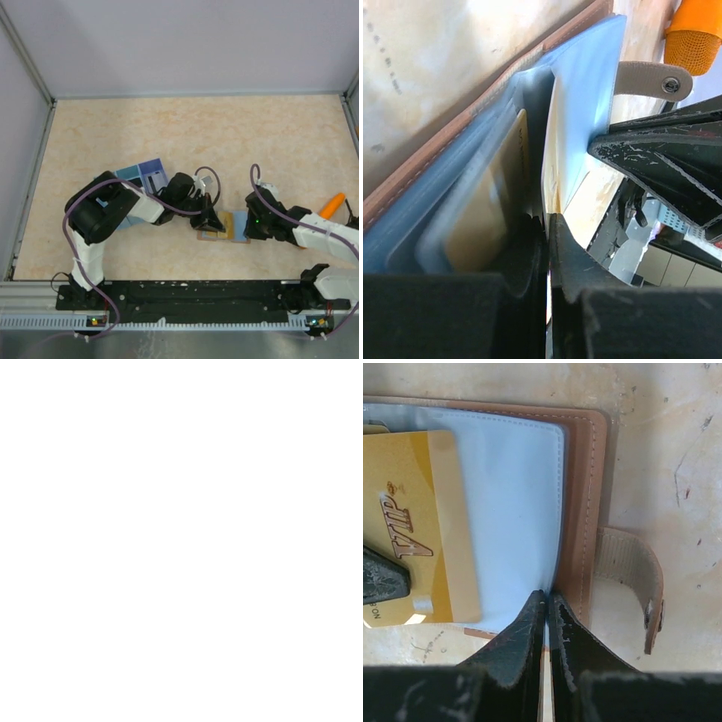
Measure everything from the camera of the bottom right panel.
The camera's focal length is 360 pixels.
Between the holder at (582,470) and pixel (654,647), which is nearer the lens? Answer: holder at (582,470)
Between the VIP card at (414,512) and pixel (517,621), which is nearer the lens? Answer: pixel (517,621)
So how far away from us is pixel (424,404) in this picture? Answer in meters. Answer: 0.137
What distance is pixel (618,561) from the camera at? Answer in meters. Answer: 0.139
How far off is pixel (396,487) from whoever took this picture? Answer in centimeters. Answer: 14.1
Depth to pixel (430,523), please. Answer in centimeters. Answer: 14.7
